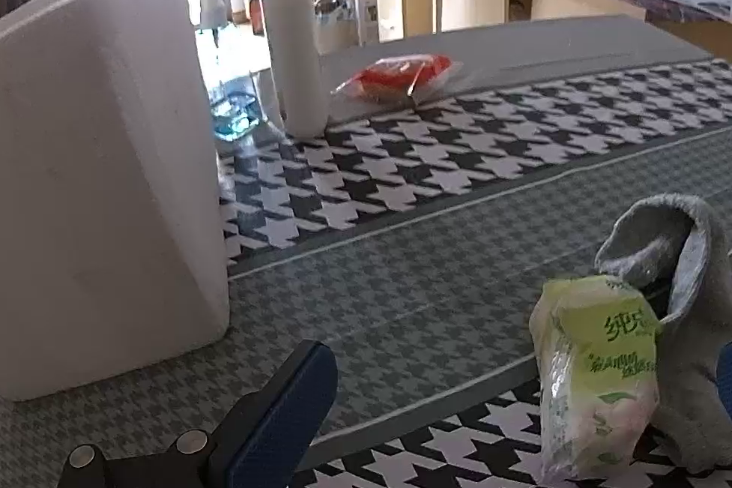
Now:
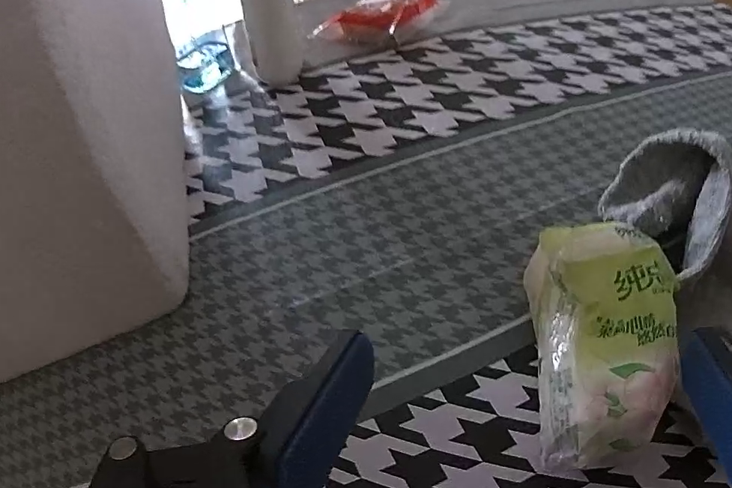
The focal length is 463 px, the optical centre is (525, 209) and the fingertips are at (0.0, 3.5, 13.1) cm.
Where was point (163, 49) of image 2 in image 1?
[199, 97]
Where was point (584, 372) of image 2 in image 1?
[577, 399]
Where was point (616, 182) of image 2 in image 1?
[611, 239]
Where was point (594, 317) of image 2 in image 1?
[587, 354]
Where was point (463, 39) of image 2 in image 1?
[475, 100]
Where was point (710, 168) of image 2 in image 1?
[691, 228]
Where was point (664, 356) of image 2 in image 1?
[645, 387]
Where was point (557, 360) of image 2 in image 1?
[556, 389]
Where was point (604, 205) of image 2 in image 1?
[600, 258]
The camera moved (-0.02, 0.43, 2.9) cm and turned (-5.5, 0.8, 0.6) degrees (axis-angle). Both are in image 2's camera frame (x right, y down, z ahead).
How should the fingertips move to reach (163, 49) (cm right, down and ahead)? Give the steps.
Match in image 1: (199, 97)
Lens distortion: too large to triangulate
Estimated depth ≈ 19.3 cm
Right of the camera ≈ -20.8 cm
Down from the camera ≈ -9.2 cm
Offset = (right, down, depth) - fingertips = (-20.8, -9.2, 19.3) - (0.0, 3.5, 13.1) = (-20.8, -12.7, 6.2) cm
Between the fingers? no
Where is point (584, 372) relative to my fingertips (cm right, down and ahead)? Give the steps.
Match in image 1: (577, 399)
Lens distortion: too large to triangulate
Estimated depth ≈ 11.6 cm
Right of the camera ≈ 1.5 cm
Down from the camera ≈ 4.3 cm
Offset = (right, down, depth) - fingertips = (1.5, 4.3, 11.6) - (0.0, 3.5, 13.1) = (1.5, 0.8, -1.5) cm
Between the fingers? yes
